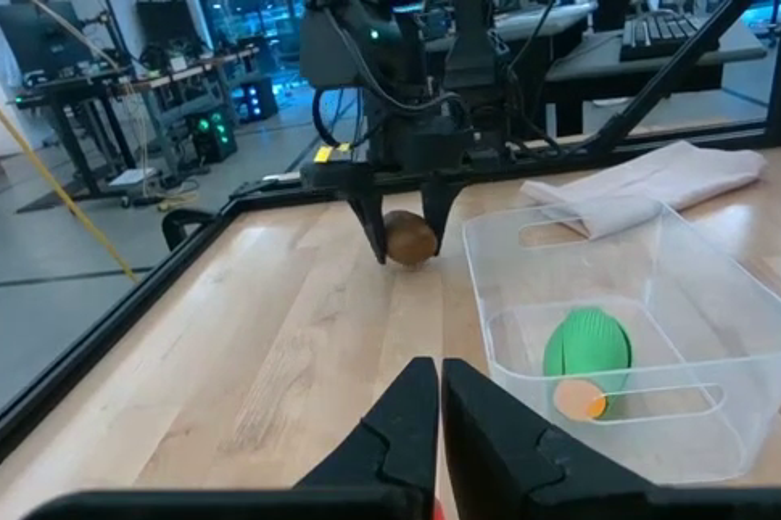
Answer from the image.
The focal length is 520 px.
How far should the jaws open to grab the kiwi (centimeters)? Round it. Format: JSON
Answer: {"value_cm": 5}
